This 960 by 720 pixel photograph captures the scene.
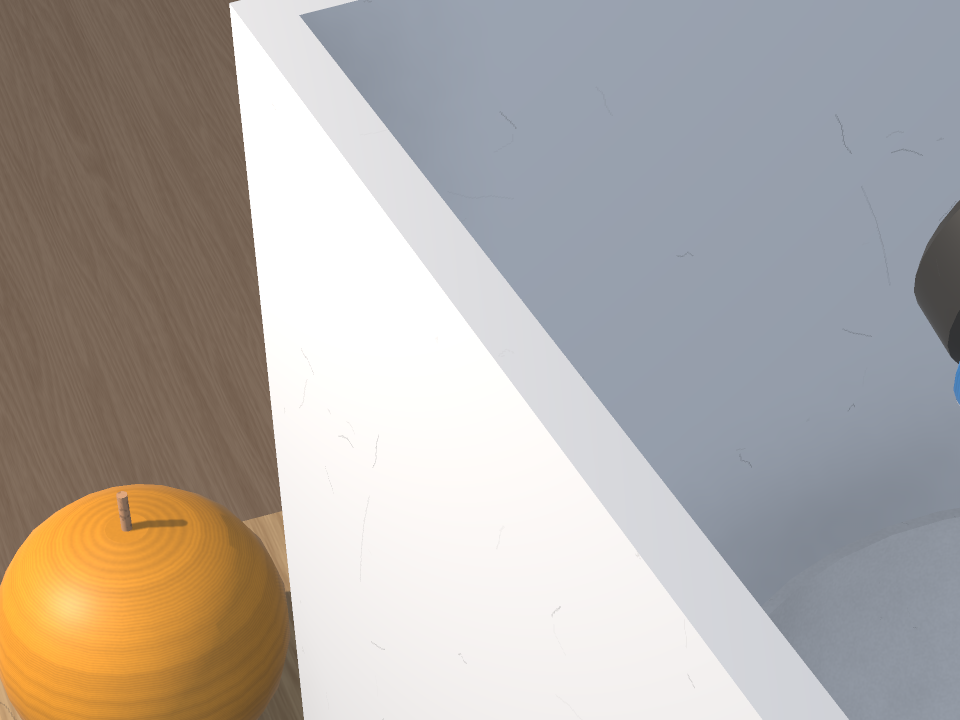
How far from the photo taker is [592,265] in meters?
0.543

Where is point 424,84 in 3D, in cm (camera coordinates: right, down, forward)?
(-1.1, -5.2, 49.9)

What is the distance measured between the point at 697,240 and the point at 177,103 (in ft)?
5.991

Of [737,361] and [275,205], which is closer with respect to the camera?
[275,205]

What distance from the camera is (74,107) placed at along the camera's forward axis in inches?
92.07

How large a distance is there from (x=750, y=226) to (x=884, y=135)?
0.113 feet

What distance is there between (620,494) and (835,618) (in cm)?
23.8

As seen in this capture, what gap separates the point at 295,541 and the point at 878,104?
15.3cm

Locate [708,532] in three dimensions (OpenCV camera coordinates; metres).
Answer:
(0.053, 0.040, 0.604)

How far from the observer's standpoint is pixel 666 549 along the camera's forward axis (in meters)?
0.362

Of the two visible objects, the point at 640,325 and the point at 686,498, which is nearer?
the point at 640,325

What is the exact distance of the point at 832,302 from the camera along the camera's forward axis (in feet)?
1.898

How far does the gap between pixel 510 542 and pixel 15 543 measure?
59.54 inches

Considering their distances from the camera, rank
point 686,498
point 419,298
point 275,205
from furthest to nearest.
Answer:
point 686,498 > point 275,205 > point 419,298

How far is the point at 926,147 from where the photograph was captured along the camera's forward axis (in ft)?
1.849

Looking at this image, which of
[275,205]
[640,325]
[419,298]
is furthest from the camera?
[640,325]

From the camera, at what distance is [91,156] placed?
2.276 meters

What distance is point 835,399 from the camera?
0.597 meters

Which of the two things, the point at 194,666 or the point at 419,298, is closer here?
the point at 419,298

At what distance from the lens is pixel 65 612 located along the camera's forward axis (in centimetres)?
59.3

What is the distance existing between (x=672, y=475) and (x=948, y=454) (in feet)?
0.253

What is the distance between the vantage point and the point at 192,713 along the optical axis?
597 mm

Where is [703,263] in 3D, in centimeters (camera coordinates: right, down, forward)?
(4.7, -2.0, 55.6)
